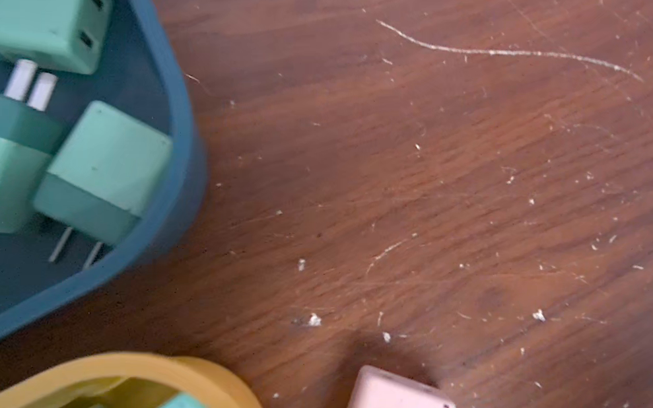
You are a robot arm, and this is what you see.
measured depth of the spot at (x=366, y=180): 211 mm.
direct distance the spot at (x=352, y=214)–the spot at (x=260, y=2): 108 mm.
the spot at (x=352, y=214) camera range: 208 mm.
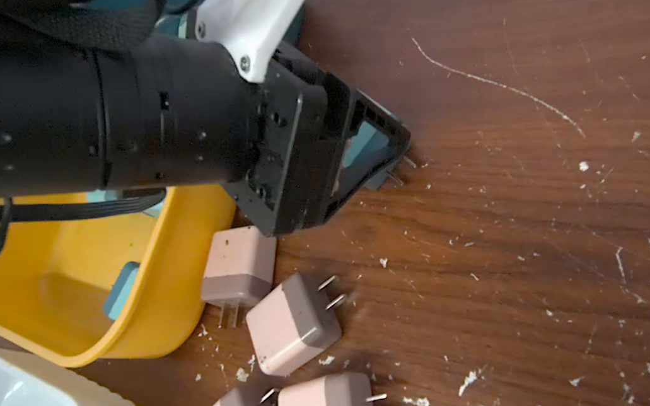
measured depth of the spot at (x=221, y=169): 190 mm.
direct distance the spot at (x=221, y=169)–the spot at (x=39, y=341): 213 mm.
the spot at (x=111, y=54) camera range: 161 mm.
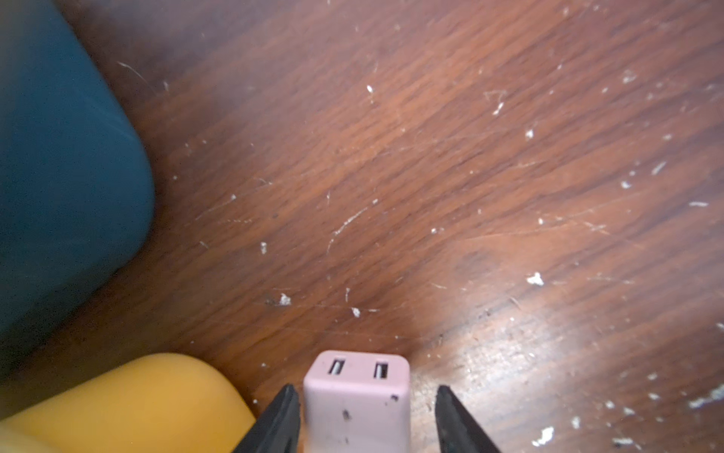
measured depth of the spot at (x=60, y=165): 75 mm.
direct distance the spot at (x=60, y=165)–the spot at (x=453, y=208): 128 mm.
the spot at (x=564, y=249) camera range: 96 mm.
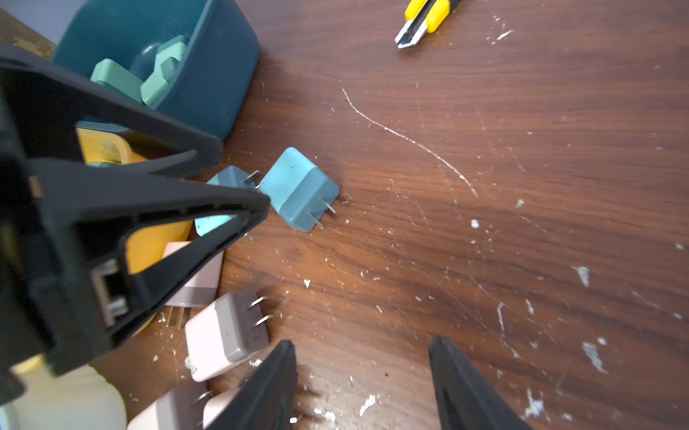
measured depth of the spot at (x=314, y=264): 185 mm.
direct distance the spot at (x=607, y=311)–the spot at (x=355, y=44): 271 mm.
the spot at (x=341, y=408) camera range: 150 mm.
